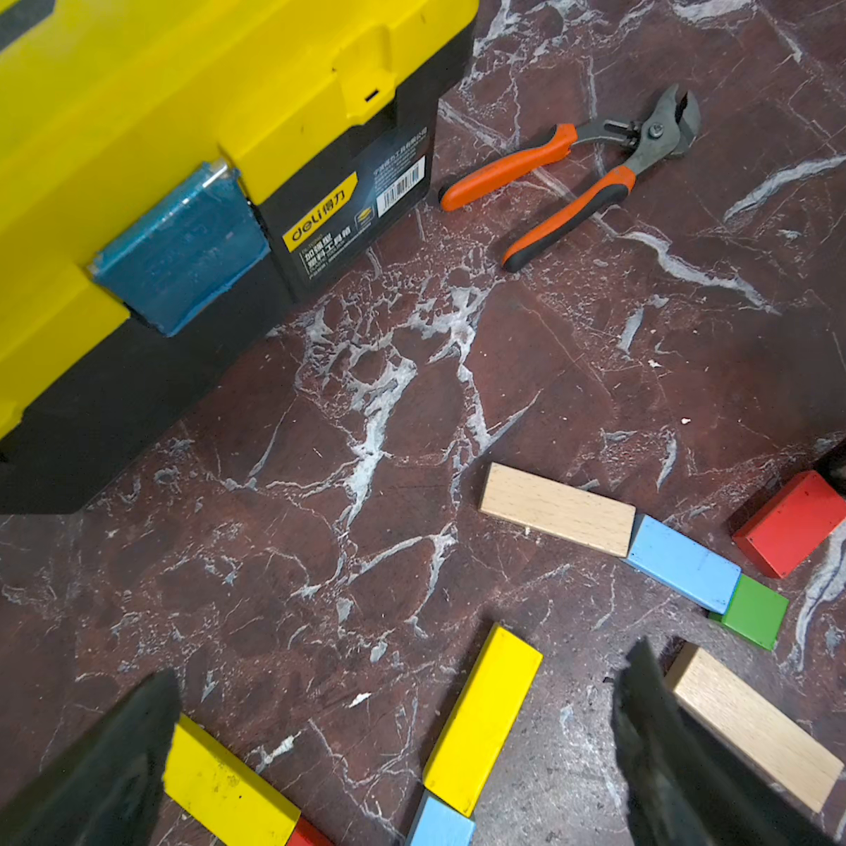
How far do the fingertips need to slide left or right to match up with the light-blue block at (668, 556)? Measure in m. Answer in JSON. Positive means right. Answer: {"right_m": 0.164}
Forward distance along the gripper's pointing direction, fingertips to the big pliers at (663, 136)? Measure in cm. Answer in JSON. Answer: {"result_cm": 32.9}
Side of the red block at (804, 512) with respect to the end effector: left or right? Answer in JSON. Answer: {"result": "right"}
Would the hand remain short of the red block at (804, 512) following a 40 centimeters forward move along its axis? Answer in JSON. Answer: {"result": false}
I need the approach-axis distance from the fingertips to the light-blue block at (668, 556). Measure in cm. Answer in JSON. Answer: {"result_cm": 15.5}
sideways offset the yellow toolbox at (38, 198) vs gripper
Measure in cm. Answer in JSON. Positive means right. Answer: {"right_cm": -11.6}
